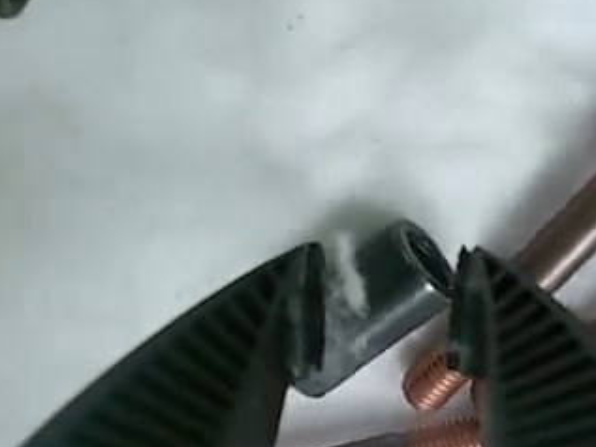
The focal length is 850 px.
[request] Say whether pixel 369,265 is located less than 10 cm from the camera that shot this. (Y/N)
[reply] N
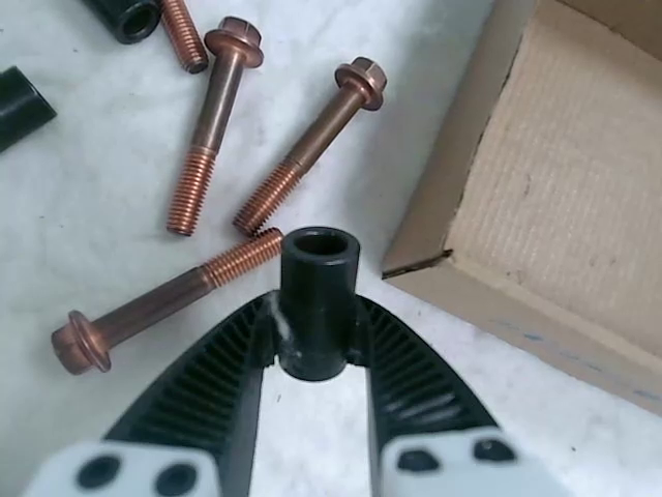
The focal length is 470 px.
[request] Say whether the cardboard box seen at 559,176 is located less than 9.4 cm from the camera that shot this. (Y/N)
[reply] N
